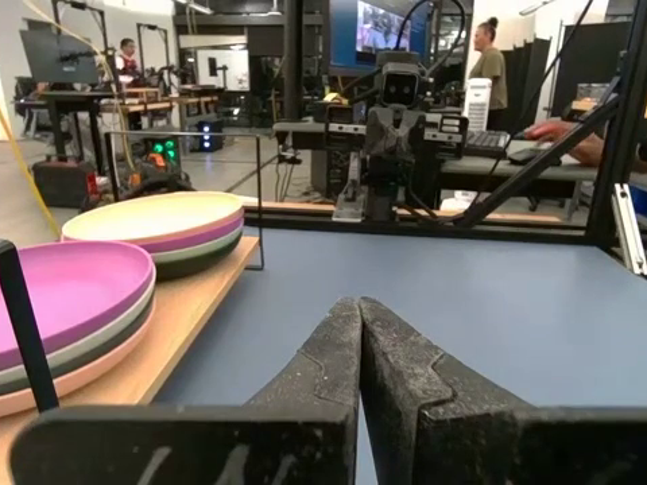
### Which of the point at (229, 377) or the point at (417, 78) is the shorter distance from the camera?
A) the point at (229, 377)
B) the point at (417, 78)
A)

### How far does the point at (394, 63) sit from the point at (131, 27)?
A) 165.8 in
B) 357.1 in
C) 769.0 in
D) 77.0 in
A)

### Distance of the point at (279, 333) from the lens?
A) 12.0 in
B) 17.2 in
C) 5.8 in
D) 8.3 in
B)

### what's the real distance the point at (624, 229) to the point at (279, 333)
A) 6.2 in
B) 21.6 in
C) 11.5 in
B)

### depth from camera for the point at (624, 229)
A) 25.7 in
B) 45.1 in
A)

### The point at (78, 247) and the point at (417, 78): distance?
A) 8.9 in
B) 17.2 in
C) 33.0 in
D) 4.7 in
B)

